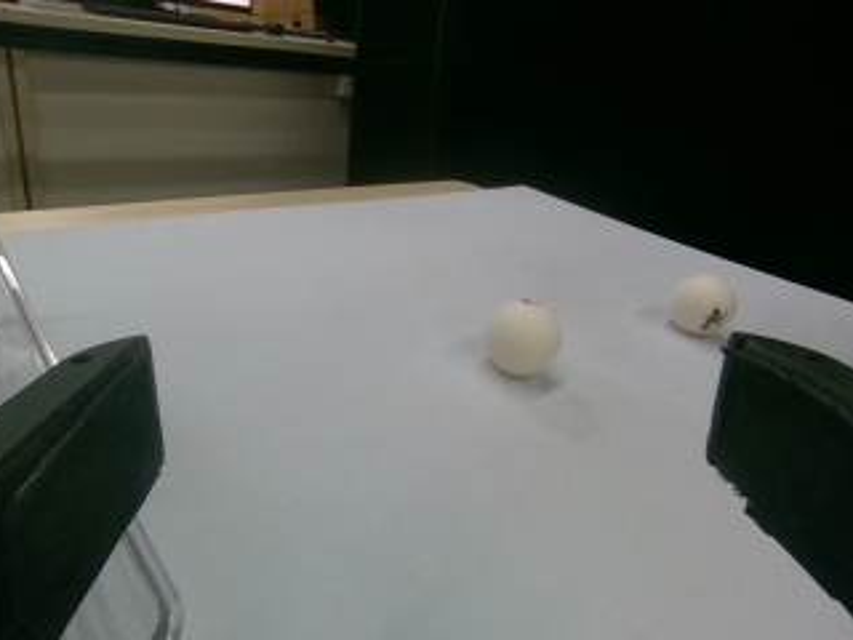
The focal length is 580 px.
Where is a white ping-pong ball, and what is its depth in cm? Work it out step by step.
Location: (523, 334)
Endpoints: (525, 300), (525, 374)
Span in the image = 374 - 300 = 74 px
Actual span ≈ 3.8 cm
Distance from the camera = focal length * actual span / span in the image = 580 * 3.8 / 74 = 29.8 cm
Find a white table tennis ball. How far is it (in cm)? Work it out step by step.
Location: (702, 300)
Endpoints: (705, 276), (705, 332)
Span in the image = 332 - 276 = 56 px
Actual span ≈ 3.6 cm
Distance from the camera = focal length * actual span / span in the image = 580 * 3.6 / 56 = 37.3 cm
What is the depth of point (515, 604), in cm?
18.2
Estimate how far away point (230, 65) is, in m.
1.471
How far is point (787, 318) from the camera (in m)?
0.442
